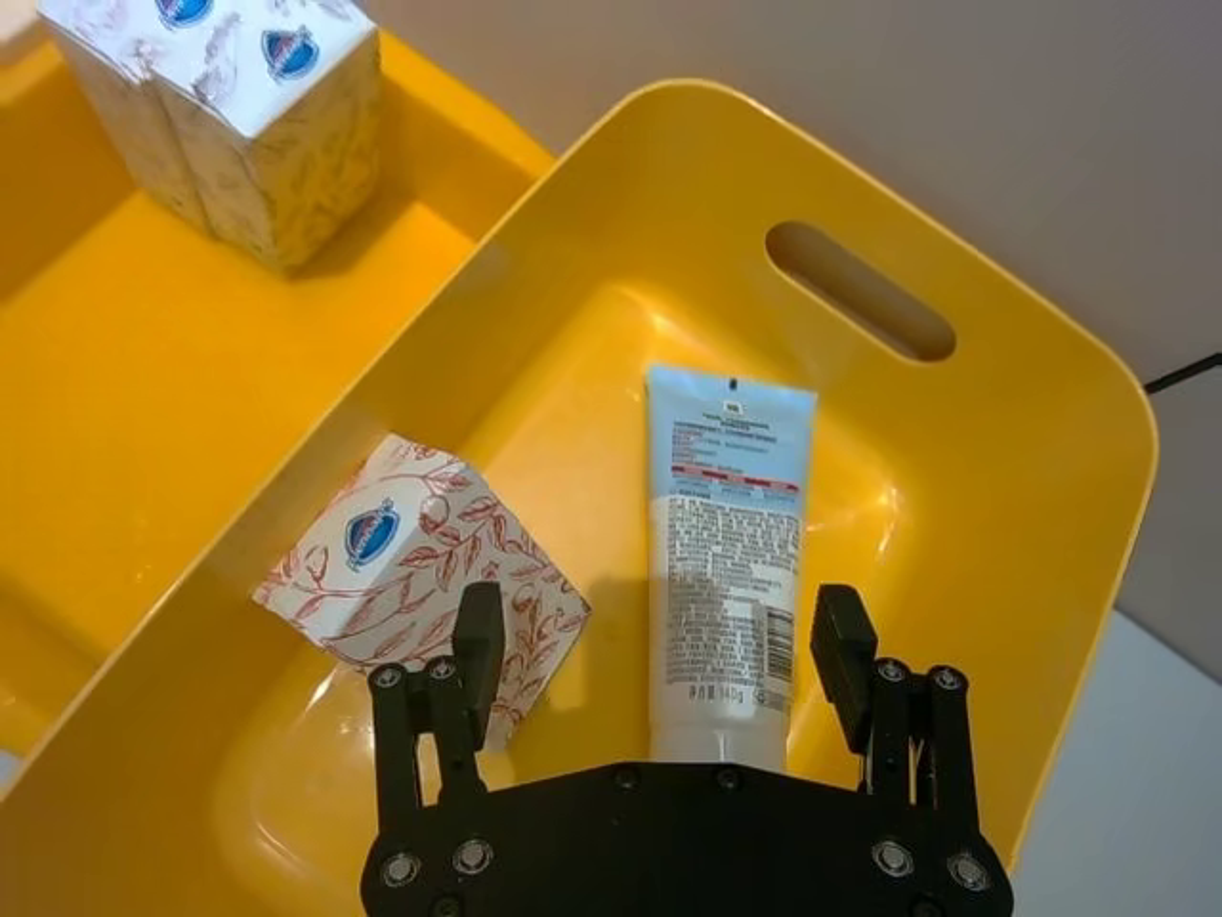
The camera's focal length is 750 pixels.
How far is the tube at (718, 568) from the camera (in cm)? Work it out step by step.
True size ≈ 6.0 cm
Opposite edges: (650, 563), (794, 575)
Apparent size = sqrt((794 - 650)^2 + (575 - 563)^2) = 144 px
Depth = focal length * true size / apparent size = 750 * 6.0 / 144 = 31.2 cm
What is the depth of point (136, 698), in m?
0.180
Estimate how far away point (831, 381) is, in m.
0.322
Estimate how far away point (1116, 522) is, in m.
0.229
